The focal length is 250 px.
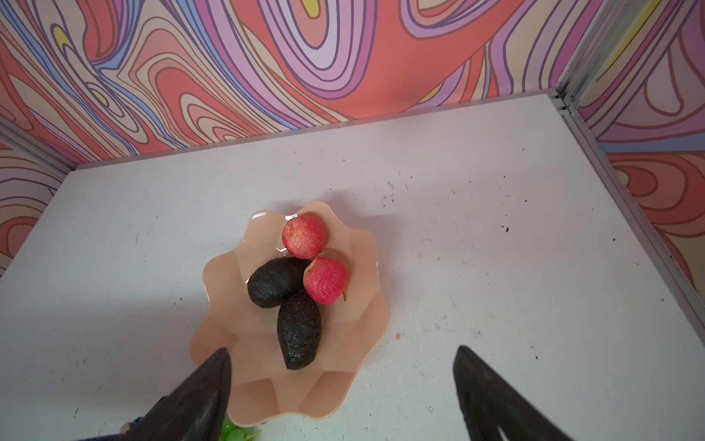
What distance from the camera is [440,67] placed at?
45.7 cm

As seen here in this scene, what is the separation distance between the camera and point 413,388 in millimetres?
290

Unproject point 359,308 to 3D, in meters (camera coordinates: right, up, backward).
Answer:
(0.025, -0.107, -0.315)

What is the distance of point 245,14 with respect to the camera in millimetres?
402

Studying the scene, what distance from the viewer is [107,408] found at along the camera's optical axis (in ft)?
1.143

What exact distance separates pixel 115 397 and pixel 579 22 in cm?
88.7

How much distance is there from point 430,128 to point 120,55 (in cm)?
58.9

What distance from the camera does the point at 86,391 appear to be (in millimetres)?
364

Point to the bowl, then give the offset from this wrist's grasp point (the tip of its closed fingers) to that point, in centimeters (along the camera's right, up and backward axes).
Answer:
(343, 393), offset (0.5, -11.4, -15.2)

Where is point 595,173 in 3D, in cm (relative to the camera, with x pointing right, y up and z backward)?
(38.1, 6.3, -36.8)

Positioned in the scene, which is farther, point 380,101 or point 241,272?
point 380,101

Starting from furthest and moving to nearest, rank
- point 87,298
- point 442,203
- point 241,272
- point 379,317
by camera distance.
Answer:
point 87,298 > point 442,203 > point 241,272 > point 379,317

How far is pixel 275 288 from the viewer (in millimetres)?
321

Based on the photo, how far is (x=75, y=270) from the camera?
479 millimetres

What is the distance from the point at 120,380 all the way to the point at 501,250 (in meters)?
0.576

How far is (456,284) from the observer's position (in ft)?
1.094

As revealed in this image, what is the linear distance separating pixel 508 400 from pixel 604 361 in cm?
33.3

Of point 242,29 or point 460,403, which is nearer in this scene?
point 460,403
